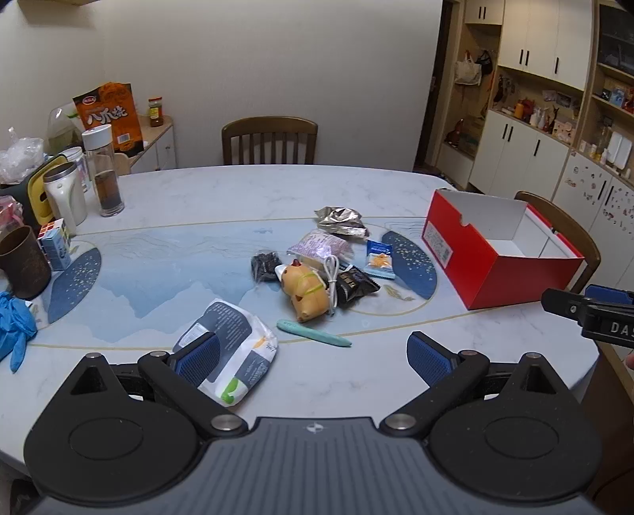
Measure the table at (238, 190) to the point at (321, 294), straight line. Answer in a sentence.

The 3D distance between the table at (238, 190) and the point at (321, 294) comes to 41.3 centimeters.

Measure the point at (239, 116) to the point at (437, 496), straight line. Answer in a sentence.

The 3D distance between the point at (239, 116) and the point at (437, 496) comes to 145.6 centimeters.

Measure the point at (386, 132) to the point at (398, 181), straight line. Answer in a sentence.

The 3D distance between the point at (386, 132) and the point at (398, 181) comes to 77.5 centimeters.

Measure the point at (167, 83) to the point at (246, 87), straight line. Answer in a sentence.

The 3D distance between the point at (167, 83) and the point at (246, 87) comes to 37.8 centimeters.

Looking at this photo, what's the depth of the table at (238, 190)? Answer in a sentence.

The table at (238, 190) sits 66.8 centimeters from the camera.

How far from the camera would you say the point at (386, 132) is? Answer in a sentence.

Relative to the camera, the point at (386, 132) sits at a depth of 142.8 centimeters.

how much farther is the point at (167, 83) compared to the point at (398, 181)
Answer in a sentence.

The distance from the camera to the point at (167, 83) minus the distance to the point at (398, 181) comes out to 23.0 centimeters.

Can you tell how far the point at (239, 116) is from the camera? Answer in a sentence.

The point at (239, 116) sits 124.0 centimeters from the camera.

